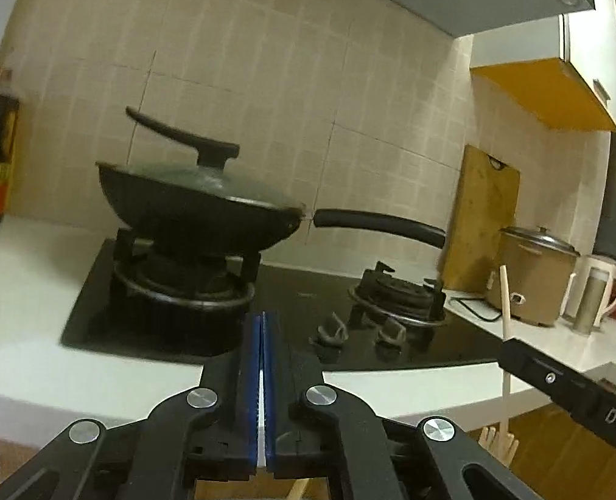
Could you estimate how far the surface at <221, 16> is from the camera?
Looks like 28.3 in.
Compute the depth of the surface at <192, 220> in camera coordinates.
I'd say 17.1 in.
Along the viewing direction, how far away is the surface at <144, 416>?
9.6 in.
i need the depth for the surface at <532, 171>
That's 50.3 in.
